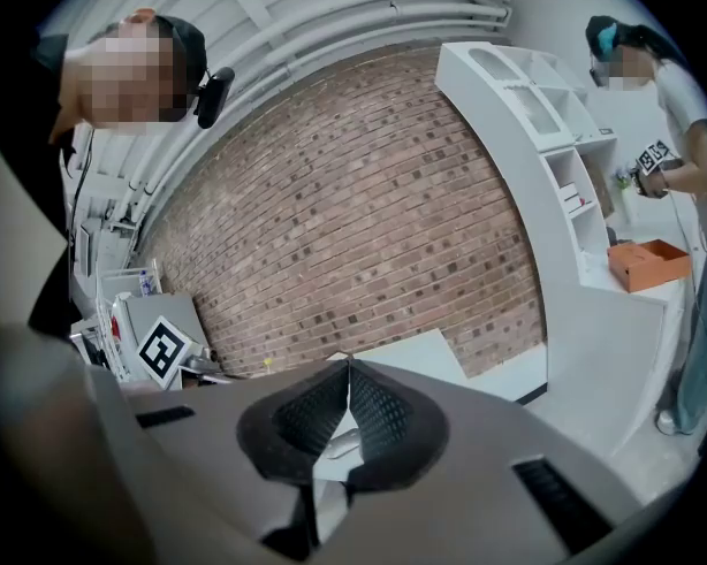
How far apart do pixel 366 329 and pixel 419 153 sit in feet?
3.043

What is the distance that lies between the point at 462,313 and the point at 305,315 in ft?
2.638

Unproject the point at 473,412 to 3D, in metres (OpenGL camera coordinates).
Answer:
(0.046, -0.051, -0.050)

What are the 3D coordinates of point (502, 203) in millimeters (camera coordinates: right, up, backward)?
(739, 388, -655)

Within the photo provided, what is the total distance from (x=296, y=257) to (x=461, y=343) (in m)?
0.964

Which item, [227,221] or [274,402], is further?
[227,221]

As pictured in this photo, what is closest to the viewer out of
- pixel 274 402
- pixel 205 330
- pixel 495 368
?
pixel 274 402

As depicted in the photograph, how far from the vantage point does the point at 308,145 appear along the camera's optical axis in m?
0.816

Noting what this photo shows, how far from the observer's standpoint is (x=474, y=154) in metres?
0.650

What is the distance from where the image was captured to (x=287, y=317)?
951 mm

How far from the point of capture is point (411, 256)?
0.779 metres

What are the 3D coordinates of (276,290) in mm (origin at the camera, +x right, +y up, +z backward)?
(-438, -48, -948)

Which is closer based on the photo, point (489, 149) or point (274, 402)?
point (274, 402)

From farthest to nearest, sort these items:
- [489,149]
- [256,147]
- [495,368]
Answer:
[256,147]
[495,368]
[489,149]

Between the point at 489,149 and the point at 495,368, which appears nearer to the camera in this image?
the point at 489,149

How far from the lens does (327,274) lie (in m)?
0.871

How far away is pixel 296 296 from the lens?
92.3 cm

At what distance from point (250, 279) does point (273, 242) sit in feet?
0.932

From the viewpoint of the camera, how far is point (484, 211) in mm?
682

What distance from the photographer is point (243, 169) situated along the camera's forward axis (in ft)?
3.026

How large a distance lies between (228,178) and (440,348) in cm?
159.2

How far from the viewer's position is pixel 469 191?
0.686 m

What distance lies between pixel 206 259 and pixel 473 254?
1.702m
